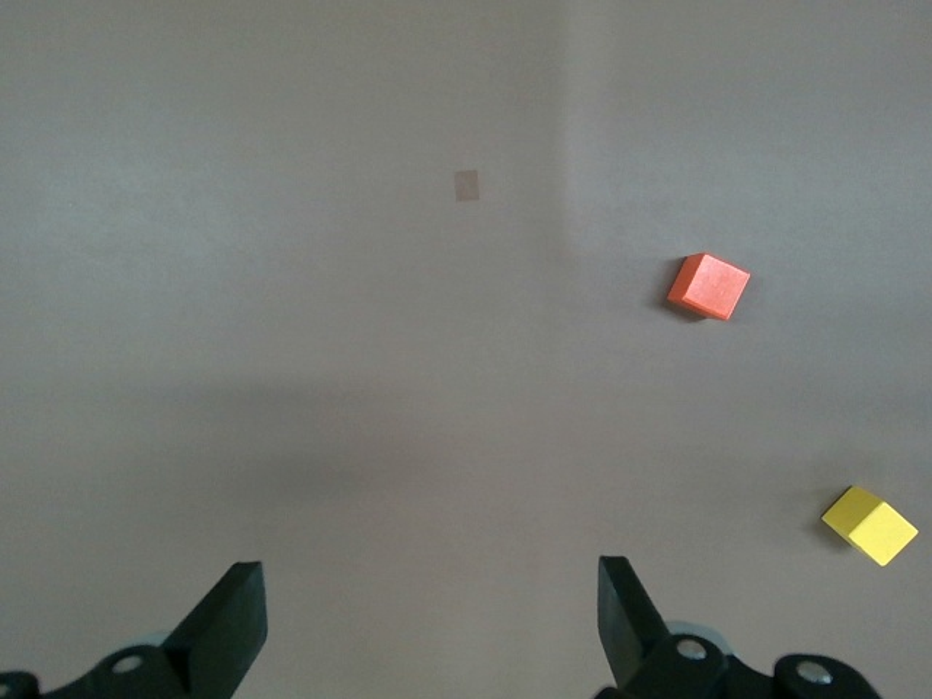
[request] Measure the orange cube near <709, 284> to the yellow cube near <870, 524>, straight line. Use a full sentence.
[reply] Going straight from the orange cube near <709, 284> to the yellow cube near <870, 524> covers 11.4 in.
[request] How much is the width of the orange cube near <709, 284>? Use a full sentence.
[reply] To fit around the orange cube near <709, 284>, the fingers should spread 2.4 in.
